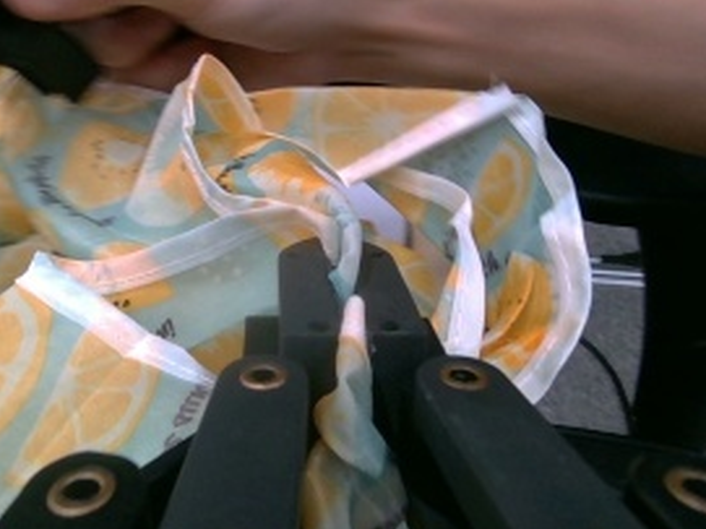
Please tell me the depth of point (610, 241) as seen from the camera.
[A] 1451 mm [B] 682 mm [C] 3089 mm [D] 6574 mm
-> [A] 1451 mm
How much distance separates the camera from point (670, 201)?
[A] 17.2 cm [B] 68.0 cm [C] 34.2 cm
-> [C] 34.2 cm
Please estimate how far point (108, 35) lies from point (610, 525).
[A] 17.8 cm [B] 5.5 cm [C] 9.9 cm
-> [A] 17.8 cm
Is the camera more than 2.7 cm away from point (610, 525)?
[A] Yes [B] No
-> [A] Yes
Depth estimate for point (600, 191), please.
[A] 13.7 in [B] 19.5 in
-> [A] 13.7 in
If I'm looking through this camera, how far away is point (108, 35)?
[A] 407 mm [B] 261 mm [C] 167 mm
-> [C] 167 mm
